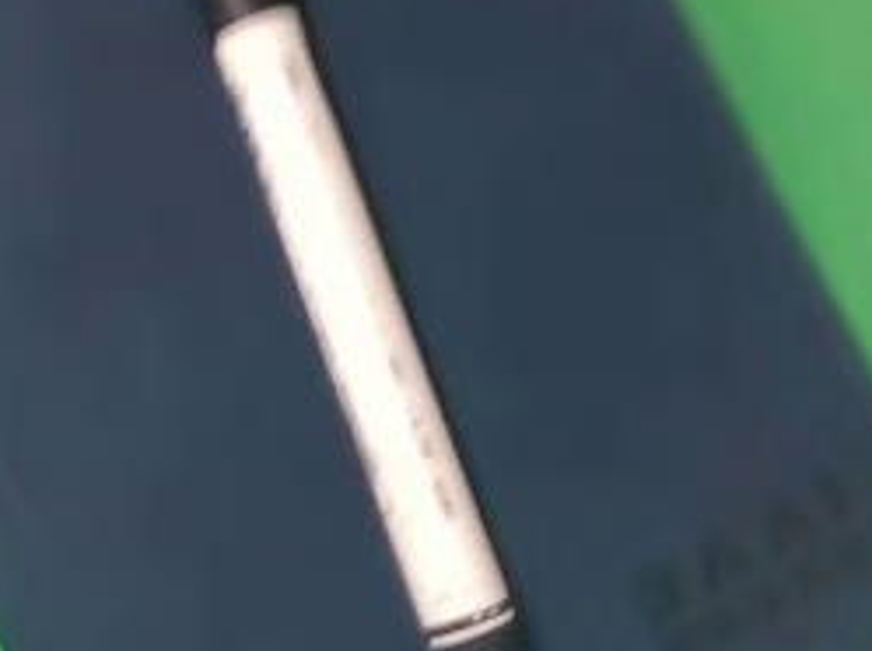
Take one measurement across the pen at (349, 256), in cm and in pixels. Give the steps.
True span ≈ 1.7 cm
Endpoints: (292, 276), (385, 244)
Span in pixels = √((385 − 292)² + (276 − 244)²) = 98 px
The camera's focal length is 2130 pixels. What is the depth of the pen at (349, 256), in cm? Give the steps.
Distance from the camera = focal length × true span ÷ span in pixels = 2130 × 1.7 ÷ 98 = 36.9 cm
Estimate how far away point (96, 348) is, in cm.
37.3
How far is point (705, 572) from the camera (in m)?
0.377
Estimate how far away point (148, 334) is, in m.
0.374
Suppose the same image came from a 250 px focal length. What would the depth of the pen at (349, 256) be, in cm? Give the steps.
Distance from the camera = focal length × true span ÷ span in pixels = 250 × 1.7 ÷ 98 = 4.3 cm
